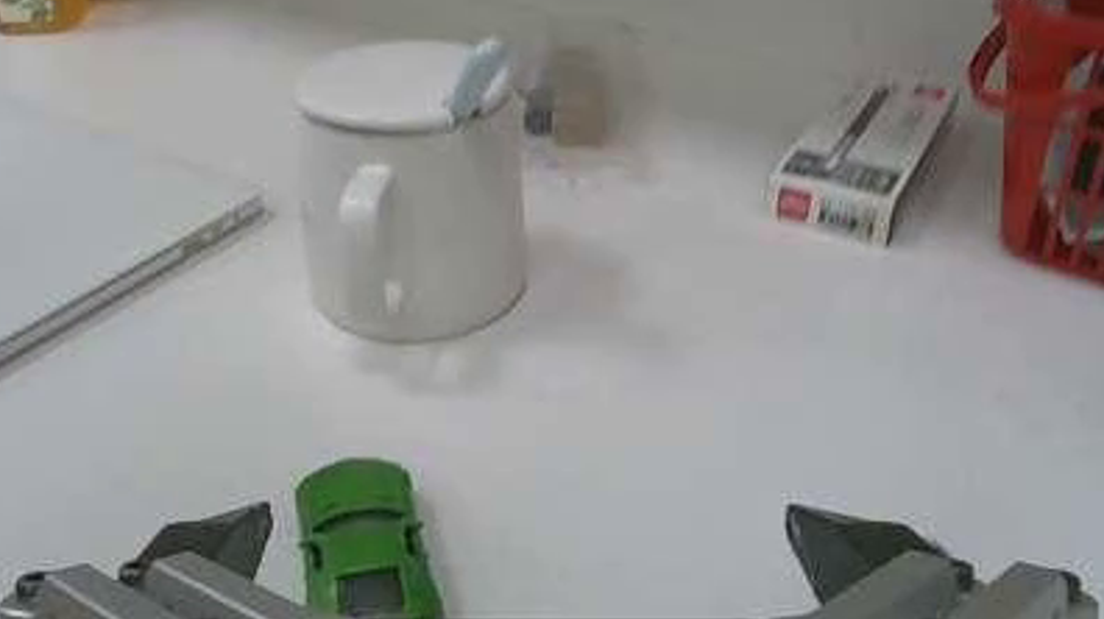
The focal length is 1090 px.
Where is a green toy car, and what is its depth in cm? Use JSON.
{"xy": [358, 503], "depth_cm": 33.7}
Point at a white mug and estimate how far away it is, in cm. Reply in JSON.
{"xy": [408, 185], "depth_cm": 39.9}
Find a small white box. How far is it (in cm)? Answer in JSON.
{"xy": [840, 182], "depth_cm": 49.5}
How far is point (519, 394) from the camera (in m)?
0.408
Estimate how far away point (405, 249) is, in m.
0.410
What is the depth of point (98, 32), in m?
0.757
